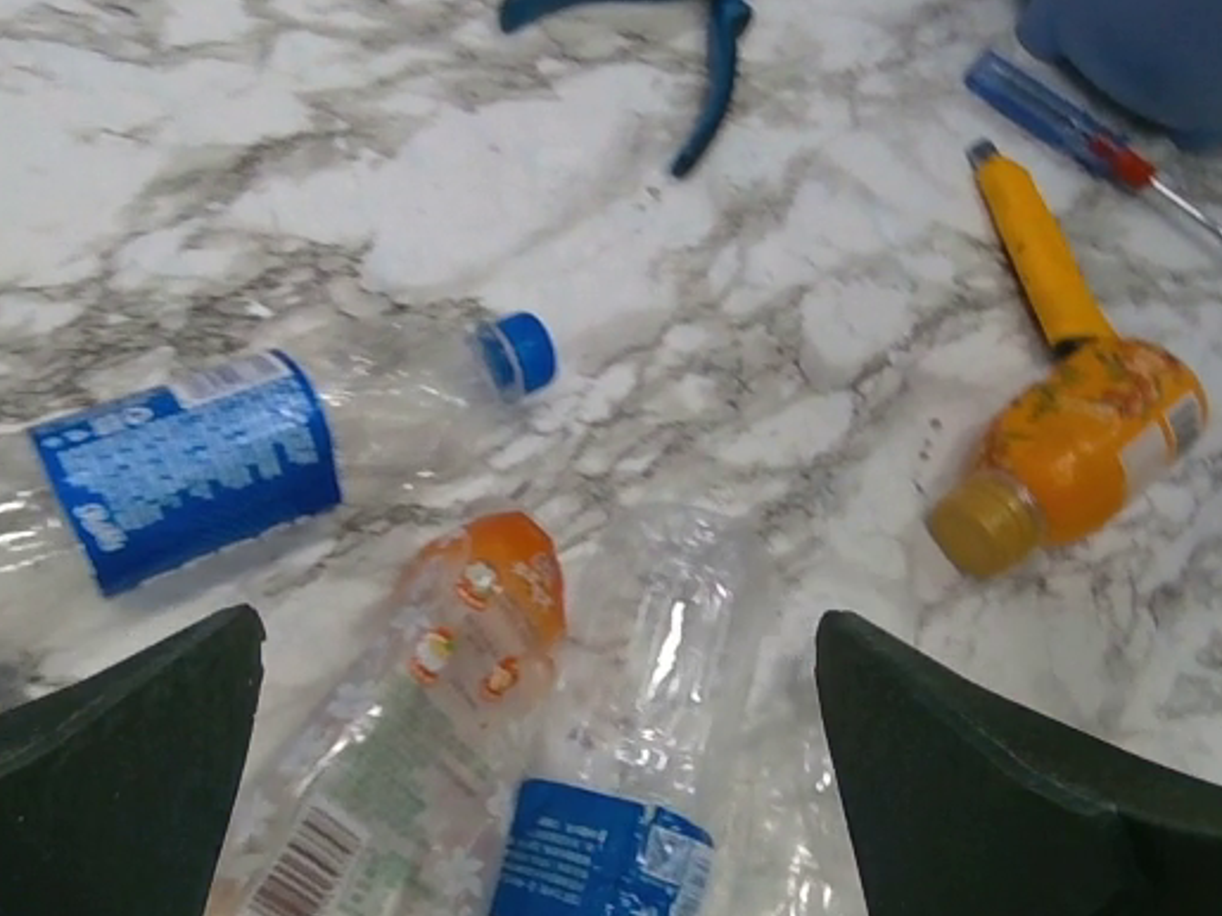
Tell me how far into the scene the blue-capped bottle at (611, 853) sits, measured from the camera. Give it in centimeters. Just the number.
25.9
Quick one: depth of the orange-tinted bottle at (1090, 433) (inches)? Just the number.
14.7
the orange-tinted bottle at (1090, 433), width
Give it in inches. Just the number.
2.4
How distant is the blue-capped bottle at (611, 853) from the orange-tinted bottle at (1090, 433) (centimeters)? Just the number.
26.1
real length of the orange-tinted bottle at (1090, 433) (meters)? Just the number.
0.123
